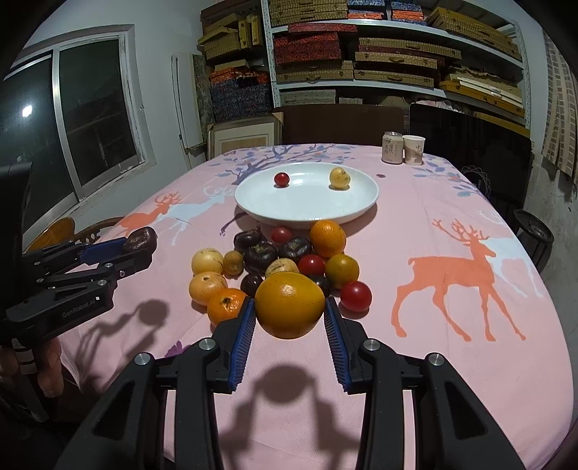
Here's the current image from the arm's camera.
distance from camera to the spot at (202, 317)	219 millimetres
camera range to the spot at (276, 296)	110 millimetres
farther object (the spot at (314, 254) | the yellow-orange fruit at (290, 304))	the spot at (314, 254)
